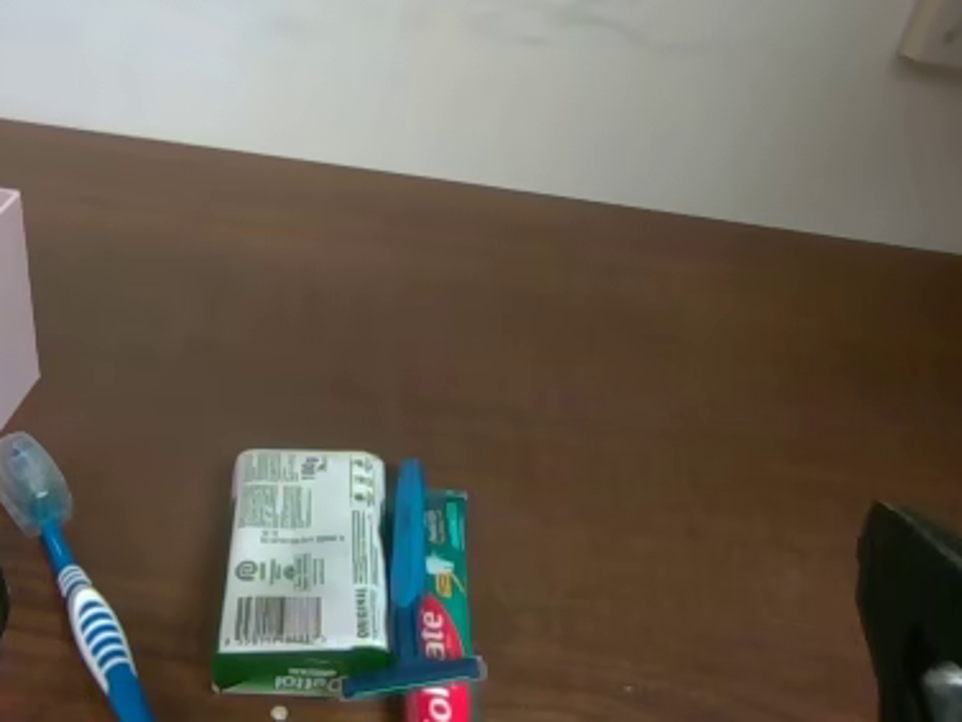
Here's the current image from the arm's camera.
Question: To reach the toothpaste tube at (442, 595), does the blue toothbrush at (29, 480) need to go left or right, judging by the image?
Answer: Right.

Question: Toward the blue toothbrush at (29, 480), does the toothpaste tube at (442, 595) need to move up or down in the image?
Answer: Up.

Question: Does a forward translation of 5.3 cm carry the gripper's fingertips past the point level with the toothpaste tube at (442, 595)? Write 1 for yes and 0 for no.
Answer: 0

